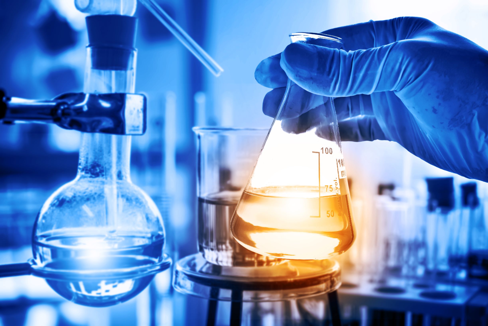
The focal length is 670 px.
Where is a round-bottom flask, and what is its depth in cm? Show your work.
Position in the image: (101, 196)
Opposite edges: (95, 305), (114, 14)
Apparent span = √((114 - 95)² + (305 - 14)²) = 292 px
Physical span ≈ 17.0 cm
Distance from the camera = focal length × physical span / apparent span = 670 × 17.0 / 292 = 39.0 cm
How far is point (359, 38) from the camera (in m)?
0.440
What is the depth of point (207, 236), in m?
0.394
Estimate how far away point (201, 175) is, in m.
0.415
